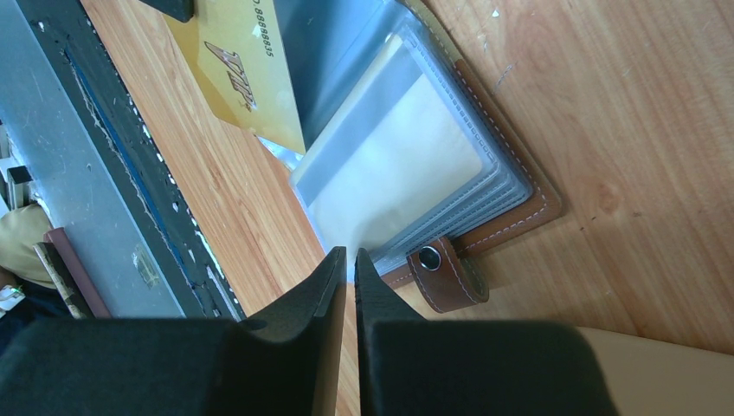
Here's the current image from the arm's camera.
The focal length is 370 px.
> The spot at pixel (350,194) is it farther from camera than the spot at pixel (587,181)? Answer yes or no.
Yes
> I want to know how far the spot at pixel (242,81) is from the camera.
14.5 cm
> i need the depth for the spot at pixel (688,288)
10.3 cm
